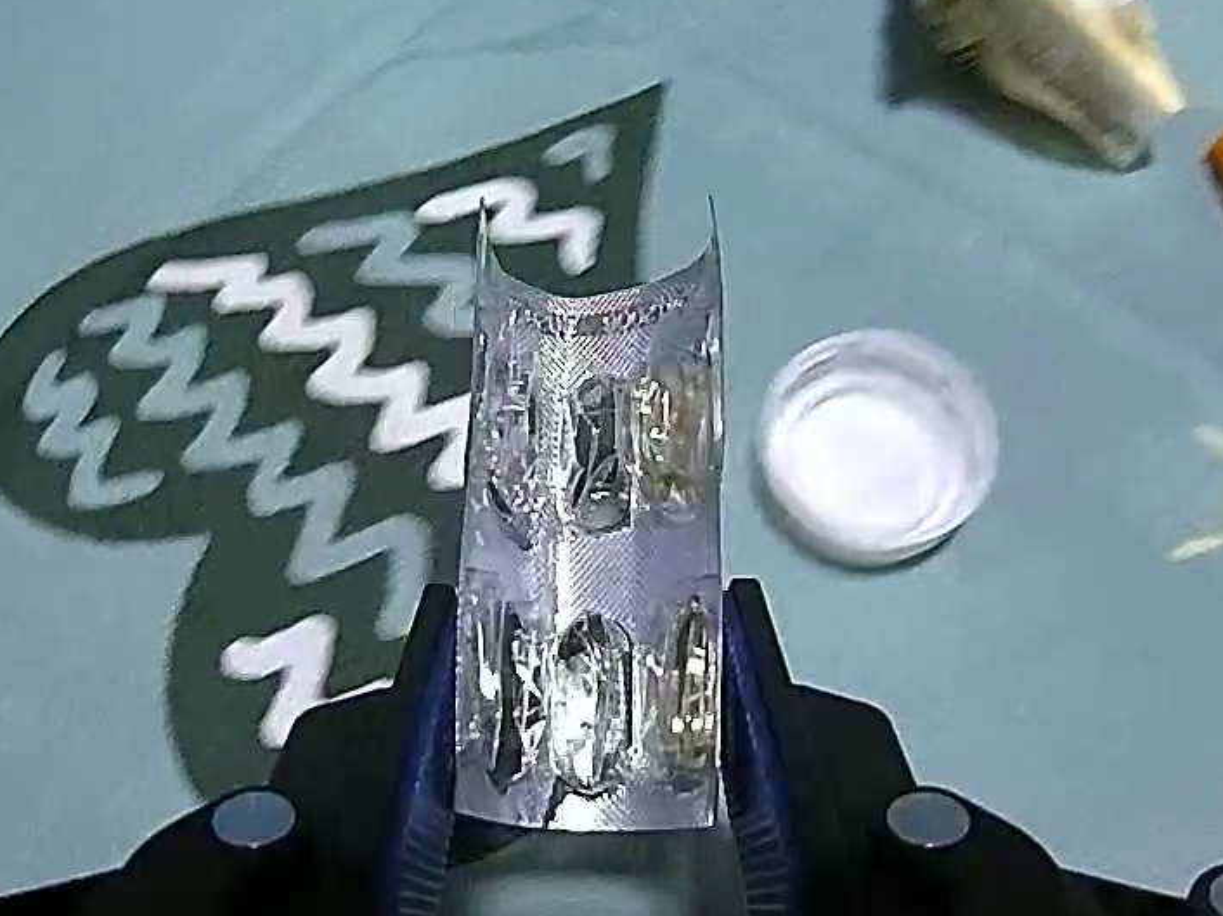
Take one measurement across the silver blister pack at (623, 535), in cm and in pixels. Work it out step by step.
True size ≈ 2.8 cm
Edges: (463, 533), (720, 537)
Apparent size = √((720 − 463)² + (537 − 533)²) = 257 px
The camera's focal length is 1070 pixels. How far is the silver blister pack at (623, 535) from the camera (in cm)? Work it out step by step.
Distance from the camera = focal length × true size / apparent size = 1070 × 2.8 / 257 = 11.7 cm
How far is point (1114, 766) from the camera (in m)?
0.158
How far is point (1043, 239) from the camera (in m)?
0.212
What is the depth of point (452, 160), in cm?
22.6
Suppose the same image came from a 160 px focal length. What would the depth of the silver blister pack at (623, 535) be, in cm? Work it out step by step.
Distance from the camera = focal length × true size / apparent size = 160 × 2.8 / 257 = 1.7 cm
